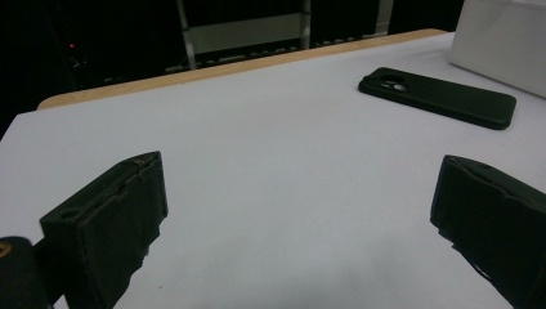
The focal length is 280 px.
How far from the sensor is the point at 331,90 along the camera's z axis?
1.192 feet

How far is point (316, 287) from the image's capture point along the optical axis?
0.162 metres

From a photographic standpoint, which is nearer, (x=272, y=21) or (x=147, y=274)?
(x=147, y=274)

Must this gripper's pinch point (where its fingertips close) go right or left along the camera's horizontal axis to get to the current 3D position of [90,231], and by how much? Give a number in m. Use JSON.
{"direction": "left", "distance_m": 0.047}

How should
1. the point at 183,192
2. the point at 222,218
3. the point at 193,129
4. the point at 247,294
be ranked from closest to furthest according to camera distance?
1. the point at 247,294
2. the point at 222,218
3. the point at 183,192
4. the point at 193,129

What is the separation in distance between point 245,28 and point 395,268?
5.643ft

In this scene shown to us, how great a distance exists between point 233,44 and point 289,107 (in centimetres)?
151.7

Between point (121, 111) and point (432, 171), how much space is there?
0.339 m

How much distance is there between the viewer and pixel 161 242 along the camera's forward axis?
0.621 feet

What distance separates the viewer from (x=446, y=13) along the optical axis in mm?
1111

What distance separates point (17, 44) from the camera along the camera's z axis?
1032 mm

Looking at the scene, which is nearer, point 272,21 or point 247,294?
point 247,294

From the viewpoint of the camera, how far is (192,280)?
0.167 m

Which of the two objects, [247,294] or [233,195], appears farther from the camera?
[233,195]

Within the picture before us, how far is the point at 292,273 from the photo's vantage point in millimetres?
169

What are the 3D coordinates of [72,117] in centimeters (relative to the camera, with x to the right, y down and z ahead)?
(-23.6, -4.4, 32.7)

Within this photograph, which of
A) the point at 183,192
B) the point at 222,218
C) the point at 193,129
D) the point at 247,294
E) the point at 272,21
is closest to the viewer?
the point at 247,294

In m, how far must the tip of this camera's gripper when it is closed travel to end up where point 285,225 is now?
0.094

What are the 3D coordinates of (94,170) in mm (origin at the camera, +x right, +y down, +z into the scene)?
(-161, 14, 250)

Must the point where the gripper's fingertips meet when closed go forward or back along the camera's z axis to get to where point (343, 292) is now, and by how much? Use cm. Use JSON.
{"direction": "forward", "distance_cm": 4.6}

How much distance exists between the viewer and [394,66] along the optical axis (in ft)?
1.398

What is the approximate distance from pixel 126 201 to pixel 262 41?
6.023 ft

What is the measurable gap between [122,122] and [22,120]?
0.125 meters

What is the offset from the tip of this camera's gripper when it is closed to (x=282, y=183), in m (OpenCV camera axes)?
(-0.002, 0.016, 0.118)

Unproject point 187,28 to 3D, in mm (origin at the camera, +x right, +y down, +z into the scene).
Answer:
(-470, -692, 1526)

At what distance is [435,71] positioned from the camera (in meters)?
0.404

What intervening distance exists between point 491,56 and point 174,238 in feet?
1.436
